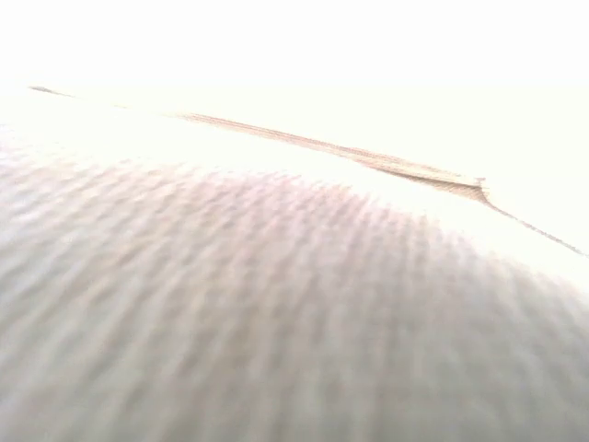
Question: I'd like the distance from the camera to pixel x=323, y=95. I need it in centimetres.
Answer: 26.1

Question: Depth to pixel x=534, y=93, please. I need it in centimetres.
Answer: 27.0

Question: How far does pixel x=437, y=52 lie from the point of view of this shot? I need it in centimetres.
Answer: 26.0

Question: I'd like the distance from the camera to pixel x=375, y=79. I need it in centimetres.
Answer: 26.1

